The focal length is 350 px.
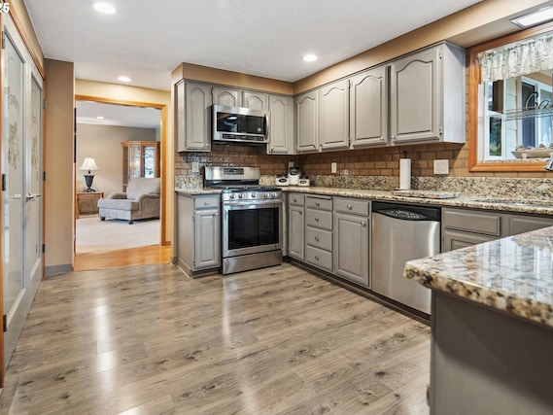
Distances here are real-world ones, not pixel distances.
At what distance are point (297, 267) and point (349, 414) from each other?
2532 millimetres

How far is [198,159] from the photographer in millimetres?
4385

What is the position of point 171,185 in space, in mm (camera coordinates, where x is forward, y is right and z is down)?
(4385, -1324, -282)

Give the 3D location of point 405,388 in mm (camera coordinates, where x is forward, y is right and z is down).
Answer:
(1800, 668, 935)

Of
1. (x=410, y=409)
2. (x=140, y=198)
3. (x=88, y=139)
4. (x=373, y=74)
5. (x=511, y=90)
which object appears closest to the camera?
(x=410, y=409)

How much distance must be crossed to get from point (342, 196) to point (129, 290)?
7.34ft

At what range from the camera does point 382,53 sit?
3.37 m

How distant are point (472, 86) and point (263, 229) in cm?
250

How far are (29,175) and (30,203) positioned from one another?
0.27 m

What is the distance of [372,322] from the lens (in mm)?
2611

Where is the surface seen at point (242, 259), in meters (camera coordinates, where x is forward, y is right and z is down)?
(3.94, -0.39, 0.58)

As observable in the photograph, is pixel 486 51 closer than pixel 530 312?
No

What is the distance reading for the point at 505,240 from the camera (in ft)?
3.14

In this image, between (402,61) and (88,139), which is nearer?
(402,61)

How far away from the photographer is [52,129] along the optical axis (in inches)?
150

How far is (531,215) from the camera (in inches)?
80.0

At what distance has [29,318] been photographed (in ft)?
8.71

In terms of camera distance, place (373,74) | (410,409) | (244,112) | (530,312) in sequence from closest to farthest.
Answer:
(530,312) → (410,409) → (373,74) → (244,112)

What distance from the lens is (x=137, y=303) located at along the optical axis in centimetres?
297

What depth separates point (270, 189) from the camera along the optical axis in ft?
13.4

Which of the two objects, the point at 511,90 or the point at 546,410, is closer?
the point at 546,410

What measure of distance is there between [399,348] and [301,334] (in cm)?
64

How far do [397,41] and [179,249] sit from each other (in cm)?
324
